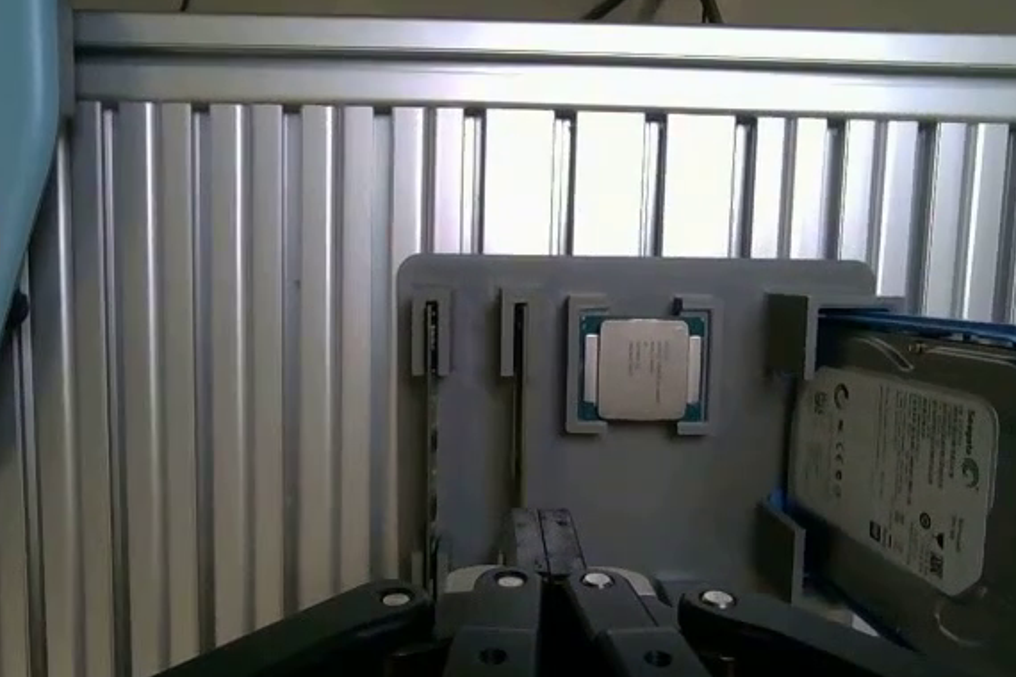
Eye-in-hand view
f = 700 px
> Is the width of the processor chip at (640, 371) under 2.2 centimetres?
No.
> For the grey parts holder at (665, 497) to end up horizontally centred in the image, which way sideways does it need to move?
Left.
> With respect to the picture, does the grey parts holder at (665, 497) head down or up to reach the processor chip?
Up.
